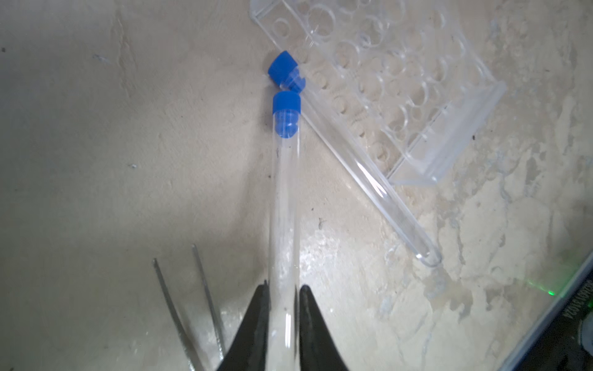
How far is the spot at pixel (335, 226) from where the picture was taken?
Around 0.134 m
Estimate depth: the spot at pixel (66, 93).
Around 0.103 m
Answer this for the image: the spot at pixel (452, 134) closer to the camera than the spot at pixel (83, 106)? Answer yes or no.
No
